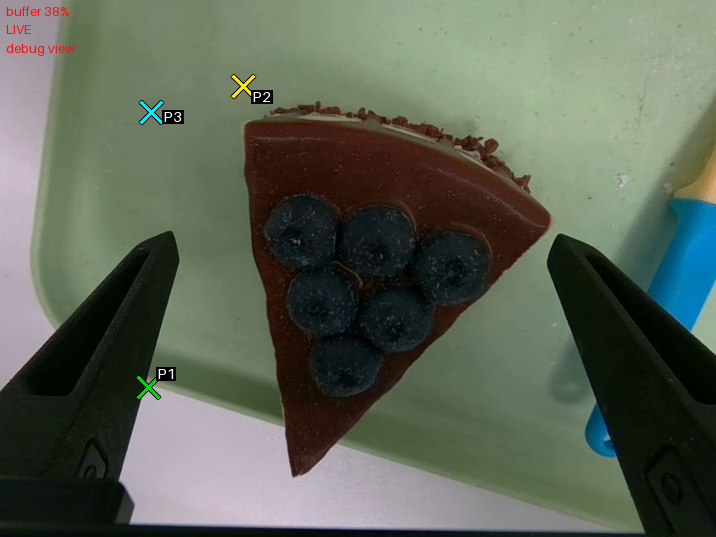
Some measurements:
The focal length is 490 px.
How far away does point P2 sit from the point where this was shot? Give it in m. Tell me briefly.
Estimated at 0.141 meters.
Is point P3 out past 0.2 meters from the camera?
no
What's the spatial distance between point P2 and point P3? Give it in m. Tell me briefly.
About 0.030 meters.
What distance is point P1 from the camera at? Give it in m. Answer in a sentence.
It's roughly 0.170 meters from the lens.
